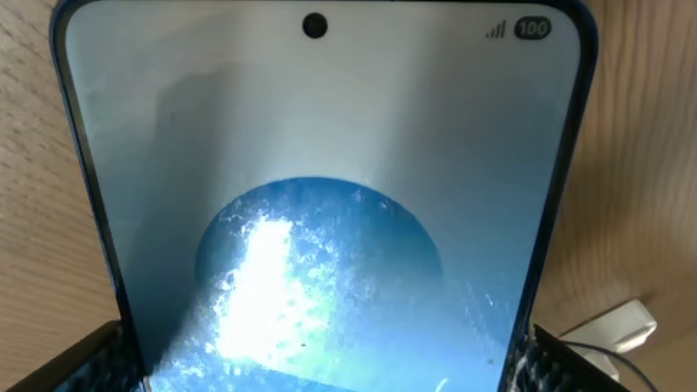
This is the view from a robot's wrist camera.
1. How far left or right, up or down, and forward or back must the fingertips move to reach the phone located at x=325, y=128? Roughly is fine. Tell me briefly.
Move the gripper 1 millimeter to the right, 49 millimeters up and 5 millimeters back.
